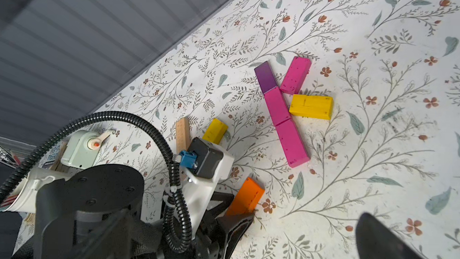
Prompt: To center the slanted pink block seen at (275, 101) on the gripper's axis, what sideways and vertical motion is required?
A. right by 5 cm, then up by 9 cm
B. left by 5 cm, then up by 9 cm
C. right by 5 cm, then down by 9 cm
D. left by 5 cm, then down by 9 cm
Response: C.

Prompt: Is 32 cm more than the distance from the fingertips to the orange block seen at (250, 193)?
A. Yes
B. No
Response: A.

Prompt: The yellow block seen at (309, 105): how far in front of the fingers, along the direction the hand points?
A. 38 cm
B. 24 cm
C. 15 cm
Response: B.

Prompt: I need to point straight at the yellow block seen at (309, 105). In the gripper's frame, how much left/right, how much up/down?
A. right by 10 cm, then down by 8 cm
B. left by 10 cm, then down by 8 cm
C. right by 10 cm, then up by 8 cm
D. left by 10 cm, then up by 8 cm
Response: A.

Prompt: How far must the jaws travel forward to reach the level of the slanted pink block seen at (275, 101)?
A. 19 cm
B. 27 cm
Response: B.

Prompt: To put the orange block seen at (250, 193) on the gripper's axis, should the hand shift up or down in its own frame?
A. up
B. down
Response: B.

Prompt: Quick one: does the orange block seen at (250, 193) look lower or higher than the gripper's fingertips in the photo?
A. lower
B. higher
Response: B.

